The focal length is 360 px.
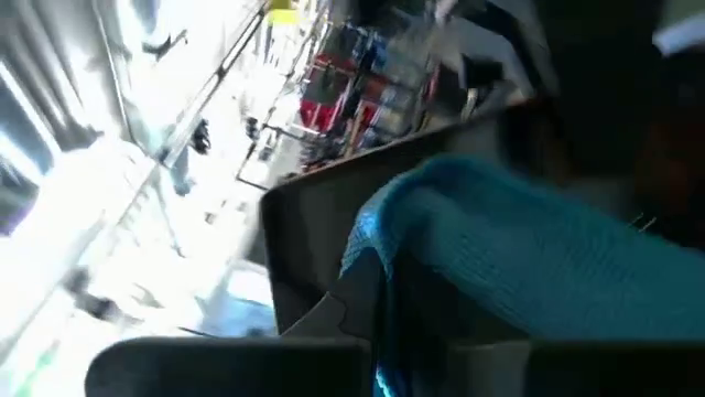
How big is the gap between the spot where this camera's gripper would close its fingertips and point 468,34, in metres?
0.11

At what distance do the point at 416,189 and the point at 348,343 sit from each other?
0.233 ft

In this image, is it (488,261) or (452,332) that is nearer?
(452,332)

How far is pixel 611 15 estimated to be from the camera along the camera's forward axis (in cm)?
10.4

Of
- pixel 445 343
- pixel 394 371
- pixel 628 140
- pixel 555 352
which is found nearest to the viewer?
pixel 555 352

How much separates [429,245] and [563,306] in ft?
0.11

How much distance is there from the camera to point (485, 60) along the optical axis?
5.97 inches

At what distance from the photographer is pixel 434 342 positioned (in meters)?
0.06

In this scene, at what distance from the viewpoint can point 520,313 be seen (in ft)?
0.28

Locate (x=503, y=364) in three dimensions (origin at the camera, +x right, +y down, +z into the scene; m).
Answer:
(0.017, 0.018, 0.040)

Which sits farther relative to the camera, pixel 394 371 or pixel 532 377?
pixel 394 371

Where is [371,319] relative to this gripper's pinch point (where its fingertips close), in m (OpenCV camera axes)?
(-0.007, 0.002, -0.046)

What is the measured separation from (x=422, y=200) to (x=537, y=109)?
2.01 inches

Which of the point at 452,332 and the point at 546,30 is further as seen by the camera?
the point at 546,30

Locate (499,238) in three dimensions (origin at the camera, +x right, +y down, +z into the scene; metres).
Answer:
(0.038, 0.010, 0.093)

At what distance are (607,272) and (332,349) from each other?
3.26 inches

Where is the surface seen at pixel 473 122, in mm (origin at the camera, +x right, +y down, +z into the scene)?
(41, -27, 124)

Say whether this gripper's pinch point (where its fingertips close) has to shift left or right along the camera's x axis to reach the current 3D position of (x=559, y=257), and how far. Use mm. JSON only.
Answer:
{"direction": "right", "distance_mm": 42}

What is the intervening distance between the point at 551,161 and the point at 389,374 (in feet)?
0.27

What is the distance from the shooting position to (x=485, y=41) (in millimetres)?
144

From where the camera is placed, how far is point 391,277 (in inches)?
3.40

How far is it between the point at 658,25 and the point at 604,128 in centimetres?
3.3

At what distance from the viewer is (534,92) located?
4.95 inches

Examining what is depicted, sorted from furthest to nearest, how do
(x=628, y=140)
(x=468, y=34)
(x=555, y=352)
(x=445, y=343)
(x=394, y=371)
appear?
(x=468, y=34), (x=628, y=140), (x=394, y=371), (x=445, y=343), (x=555, y=352)

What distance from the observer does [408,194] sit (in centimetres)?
10.1

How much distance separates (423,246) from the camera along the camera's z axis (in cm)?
9.4

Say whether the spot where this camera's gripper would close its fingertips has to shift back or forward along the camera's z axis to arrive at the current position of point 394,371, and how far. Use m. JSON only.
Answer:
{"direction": "back", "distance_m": 0.030}
